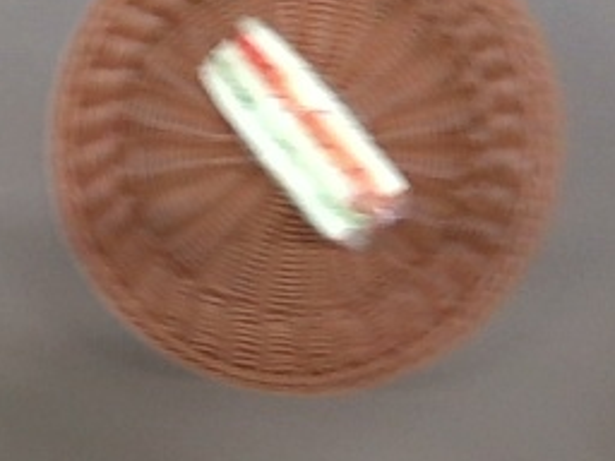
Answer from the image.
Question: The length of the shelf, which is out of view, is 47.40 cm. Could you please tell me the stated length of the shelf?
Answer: The shelf's stated length is 47.40 cm.

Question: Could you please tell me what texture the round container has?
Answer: A woven, wicker-like texture

Question: How far is the sandwich located at (306, 130) from me, looking through this camera? I need it in millimetres. Answer in a sentence.
Answer: Its depth is about 501 millimeters.

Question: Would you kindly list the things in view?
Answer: There is a round woven basket, what looks like a wrapped sandwich, and a grey surface.

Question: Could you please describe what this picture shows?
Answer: A slightly blurry view from above shows what looks like a wrapped sandwich, with white, red and green layers, lying in a round brown woven basket on a grey surface.

